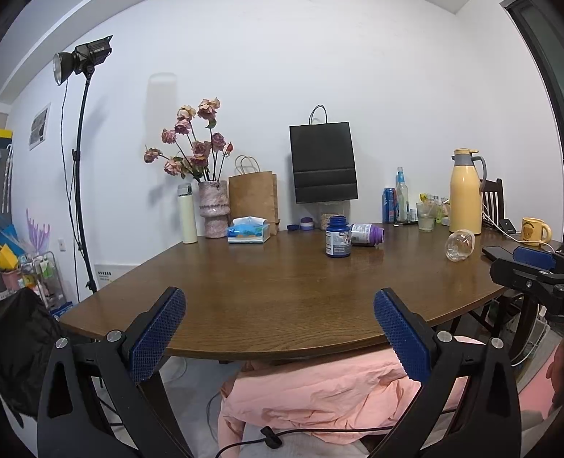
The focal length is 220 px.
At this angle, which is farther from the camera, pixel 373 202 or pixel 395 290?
pixel 373 202

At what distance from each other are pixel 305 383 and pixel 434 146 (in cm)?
124.4

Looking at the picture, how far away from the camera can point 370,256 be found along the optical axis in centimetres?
51.5

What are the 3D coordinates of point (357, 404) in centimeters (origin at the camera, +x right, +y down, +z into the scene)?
(9.2, 21.3, 19.6)

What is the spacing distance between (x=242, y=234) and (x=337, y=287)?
45.7 centimetres

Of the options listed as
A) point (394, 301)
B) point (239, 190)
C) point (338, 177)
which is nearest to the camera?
point (394, 301)

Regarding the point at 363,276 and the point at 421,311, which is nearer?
the point at 421,311

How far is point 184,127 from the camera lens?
0.69 meters

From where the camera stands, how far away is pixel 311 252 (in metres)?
0.61

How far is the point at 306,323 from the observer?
271 millimetres

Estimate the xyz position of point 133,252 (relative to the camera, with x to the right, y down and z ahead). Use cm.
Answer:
(-79.5, 13.1, 100.7)

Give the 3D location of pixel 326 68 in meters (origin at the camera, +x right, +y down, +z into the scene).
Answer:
(0.219, -0.776, 0.868)

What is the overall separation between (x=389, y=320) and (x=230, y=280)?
0.39m

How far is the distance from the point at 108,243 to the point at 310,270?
46.36 inches

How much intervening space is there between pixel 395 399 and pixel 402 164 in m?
1.03

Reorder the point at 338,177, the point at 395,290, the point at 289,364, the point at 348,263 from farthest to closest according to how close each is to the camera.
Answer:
1. the point at 338,177
2. the point at 348,263
3. the point at 395,290
4. the point at 289,364

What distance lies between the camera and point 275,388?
8.82 inches

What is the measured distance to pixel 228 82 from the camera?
87.4 centimetres

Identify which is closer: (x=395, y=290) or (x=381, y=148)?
(x=395, y=290)

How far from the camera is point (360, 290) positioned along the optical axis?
13.67 inches

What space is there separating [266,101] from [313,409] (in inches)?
41.89

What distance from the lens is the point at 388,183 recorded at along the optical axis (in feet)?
3.20

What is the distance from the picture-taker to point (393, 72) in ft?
2.84
